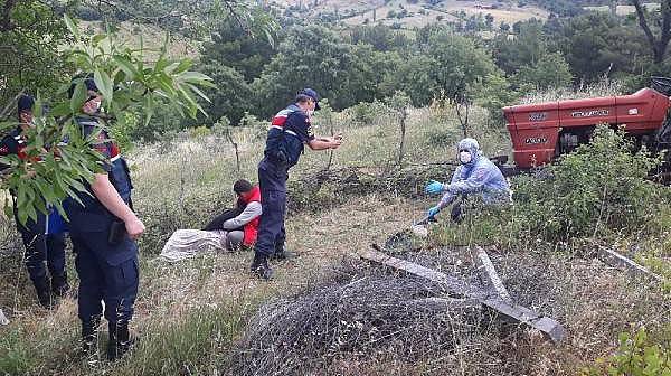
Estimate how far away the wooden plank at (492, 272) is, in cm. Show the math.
Opposite edges: (476, 245), (506, 301)
Physical size ≈ 40.0 cm
Size in the image = √((506 - 476)² + (301 - 245)²) = 64 px
Focal length ≈ 600 px
Depth = focal length × physical size / size in the image = 600 × 40.0 / 64 = 375.0 cm
